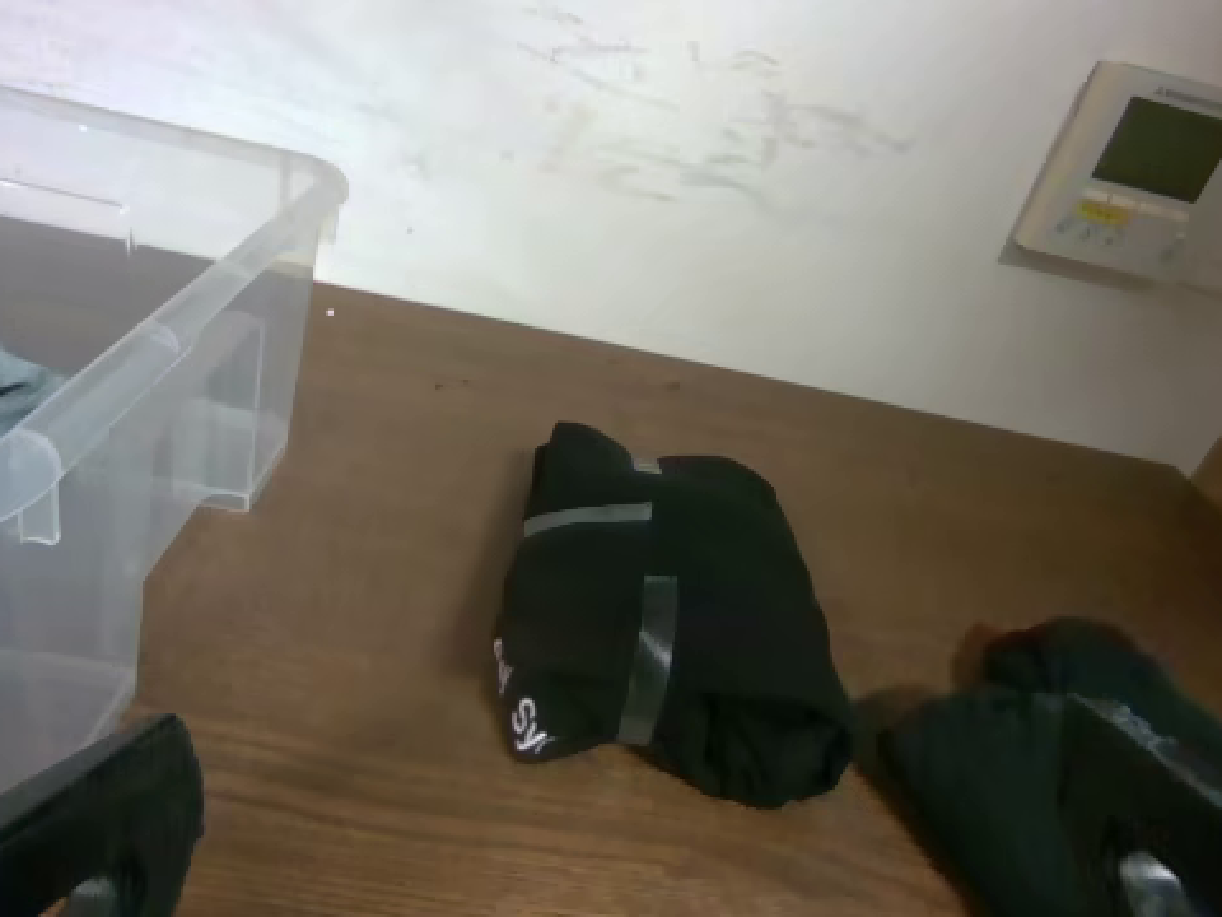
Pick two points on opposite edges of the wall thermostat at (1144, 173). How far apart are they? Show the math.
Physical span ≈ 12.8 cm
Endpoints: (1120, 270), (1170, 75)
Apparent span = √((1170 - 1120)² + (270 - 75)²) = 201 px
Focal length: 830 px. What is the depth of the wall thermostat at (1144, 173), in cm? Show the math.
Distance = focal length × physical span / apparent span = 830 × 12.8 / 201 = 52.9 cm
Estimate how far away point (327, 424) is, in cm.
44.4
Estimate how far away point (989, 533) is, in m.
0.516
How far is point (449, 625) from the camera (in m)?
0.339
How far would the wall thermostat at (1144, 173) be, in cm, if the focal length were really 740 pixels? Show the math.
Distance = focal length × physical span / apparent span = 740 × 12.8 / 201 = 47.1 cm
